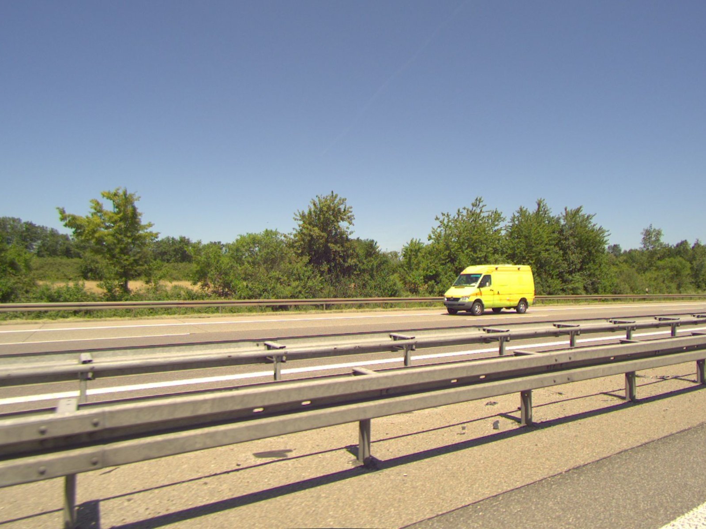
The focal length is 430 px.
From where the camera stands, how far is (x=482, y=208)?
35.9m

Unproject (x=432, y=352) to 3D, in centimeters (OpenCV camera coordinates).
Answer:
(165, 175, 907)

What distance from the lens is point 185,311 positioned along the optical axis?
2044 centimetres

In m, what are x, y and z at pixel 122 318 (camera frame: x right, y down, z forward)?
(-9.47, 2.15, 17.54)

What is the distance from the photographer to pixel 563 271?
41.0m

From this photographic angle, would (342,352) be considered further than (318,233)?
No

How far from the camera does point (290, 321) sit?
1649cm

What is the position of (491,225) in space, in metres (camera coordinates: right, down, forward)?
(12.48, -3.37, 39.55)

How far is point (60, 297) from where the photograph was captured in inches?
792

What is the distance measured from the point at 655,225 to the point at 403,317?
2101 inches

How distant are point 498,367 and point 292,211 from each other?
27.6 m

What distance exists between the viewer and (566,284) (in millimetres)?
41104

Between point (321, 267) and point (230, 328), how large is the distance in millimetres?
14388

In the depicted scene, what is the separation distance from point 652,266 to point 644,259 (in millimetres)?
1402

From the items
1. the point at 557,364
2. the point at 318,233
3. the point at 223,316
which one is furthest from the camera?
the point at 318,233

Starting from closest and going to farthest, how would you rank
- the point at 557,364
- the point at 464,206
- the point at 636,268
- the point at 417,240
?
the point at 557,364 < the point at 417,240 < the point at 464,206 < the point at 636,268

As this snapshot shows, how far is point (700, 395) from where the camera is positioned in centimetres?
565

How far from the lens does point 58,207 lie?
2170 cm

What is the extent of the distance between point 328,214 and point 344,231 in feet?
5.93

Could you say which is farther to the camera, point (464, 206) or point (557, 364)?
point (464, 206)

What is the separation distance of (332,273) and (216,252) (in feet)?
24.7

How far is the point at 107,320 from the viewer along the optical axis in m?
16.8

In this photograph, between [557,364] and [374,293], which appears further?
[374,293]
